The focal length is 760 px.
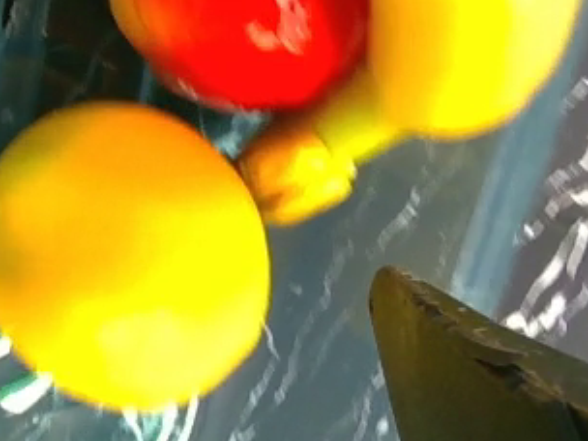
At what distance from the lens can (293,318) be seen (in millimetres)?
297

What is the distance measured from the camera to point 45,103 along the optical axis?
0.199 metres

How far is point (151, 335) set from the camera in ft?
0.512

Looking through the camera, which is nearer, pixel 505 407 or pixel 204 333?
pixel 505 407

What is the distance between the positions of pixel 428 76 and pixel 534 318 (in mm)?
307

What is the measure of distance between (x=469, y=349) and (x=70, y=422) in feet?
0.560

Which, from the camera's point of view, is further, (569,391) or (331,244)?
(331,244)

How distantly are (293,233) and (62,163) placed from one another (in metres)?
0.137

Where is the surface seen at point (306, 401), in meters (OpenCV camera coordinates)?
(0.004, 0.075, 0.320)

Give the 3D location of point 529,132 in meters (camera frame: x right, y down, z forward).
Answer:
(0.106, -0.041, 0.364)

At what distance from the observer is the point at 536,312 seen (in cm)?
42.5

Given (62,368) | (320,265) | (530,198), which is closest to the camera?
(62,368)

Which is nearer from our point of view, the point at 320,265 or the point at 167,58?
the point at 167,58

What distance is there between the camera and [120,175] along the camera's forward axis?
0.154 meters

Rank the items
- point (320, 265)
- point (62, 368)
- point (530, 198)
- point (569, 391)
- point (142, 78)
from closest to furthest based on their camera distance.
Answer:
point (569, 391) → point (62, 368) → point (142, 78) → point (320, 265) → point (530, 198)

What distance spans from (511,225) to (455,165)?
6.4cm

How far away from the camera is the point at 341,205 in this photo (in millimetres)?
293

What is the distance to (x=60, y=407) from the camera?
0.775 feet

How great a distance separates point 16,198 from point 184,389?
0.058m

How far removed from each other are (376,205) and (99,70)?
0.138 meters

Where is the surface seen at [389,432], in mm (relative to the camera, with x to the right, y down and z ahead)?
(44, 100, 370)

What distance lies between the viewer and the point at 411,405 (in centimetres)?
13.4

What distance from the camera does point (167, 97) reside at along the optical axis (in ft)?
0.735
